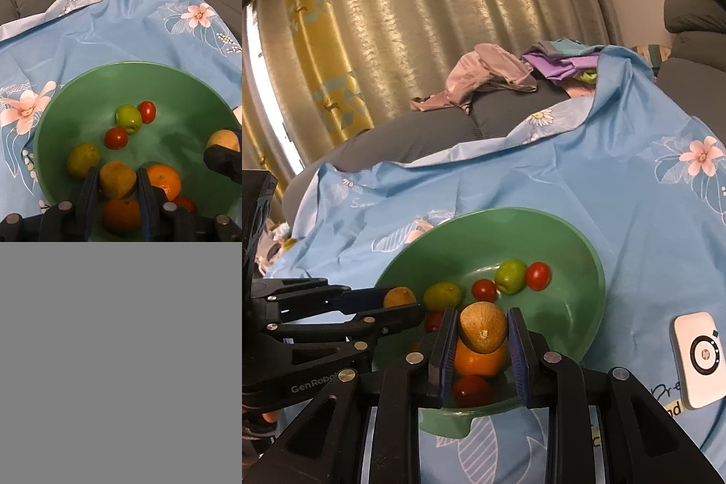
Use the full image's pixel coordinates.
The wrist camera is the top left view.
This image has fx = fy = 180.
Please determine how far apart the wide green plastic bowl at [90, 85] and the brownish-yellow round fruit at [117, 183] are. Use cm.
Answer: 13.5 cm
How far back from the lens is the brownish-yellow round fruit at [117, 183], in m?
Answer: 0.103 m
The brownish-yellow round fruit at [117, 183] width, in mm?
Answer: 23 mm
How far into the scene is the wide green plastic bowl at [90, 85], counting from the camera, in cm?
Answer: 20.2 cm
